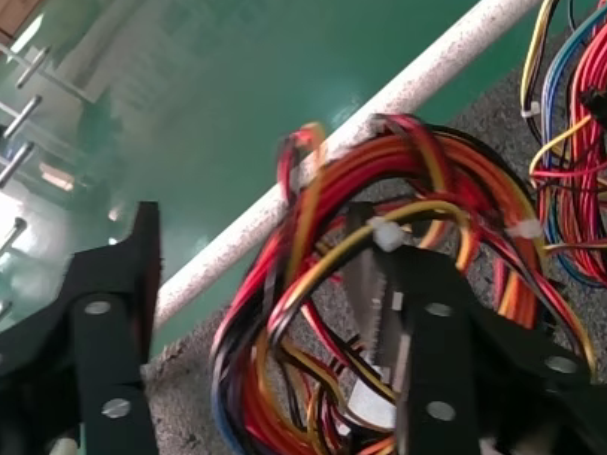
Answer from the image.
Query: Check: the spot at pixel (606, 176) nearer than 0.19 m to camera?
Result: nope
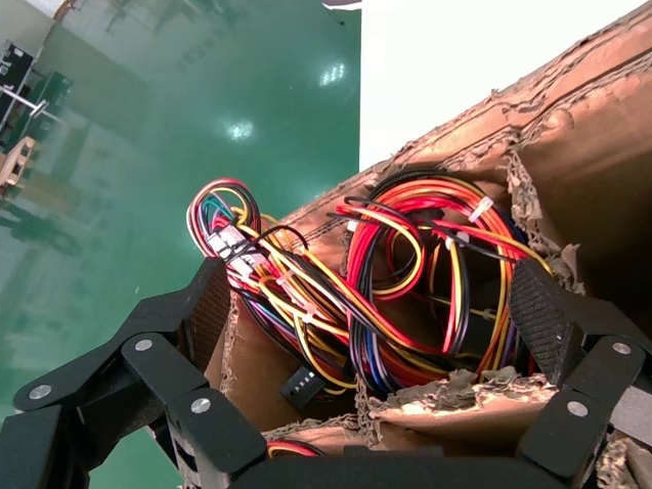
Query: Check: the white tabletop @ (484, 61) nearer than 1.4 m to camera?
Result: yep
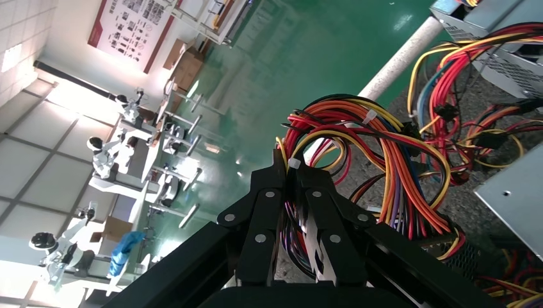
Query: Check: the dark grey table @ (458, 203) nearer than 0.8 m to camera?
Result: yep
